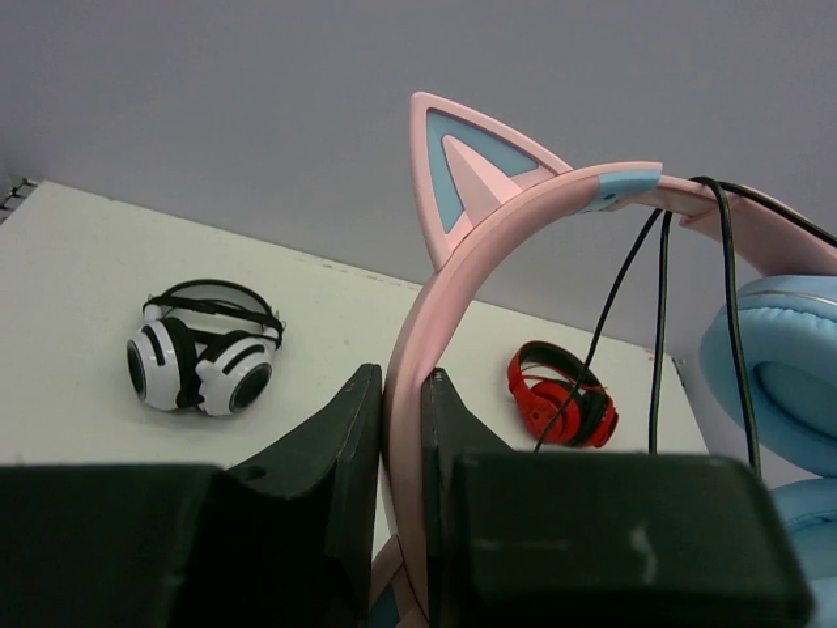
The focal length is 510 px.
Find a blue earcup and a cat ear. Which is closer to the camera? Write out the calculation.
Blue earcup: pixel (786, 313), depth ≈ 16.4 cm
Cat ear: pixel (475, 162), depth ≈ 14.4 cm
Compare the depths: 14.4 < 16.4
Answer: cat ear
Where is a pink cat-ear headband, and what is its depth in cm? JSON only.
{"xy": [489, 186], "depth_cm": 14.3}
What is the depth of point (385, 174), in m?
0.714
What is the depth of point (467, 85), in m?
0.627
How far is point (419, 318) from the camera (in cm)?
13.0
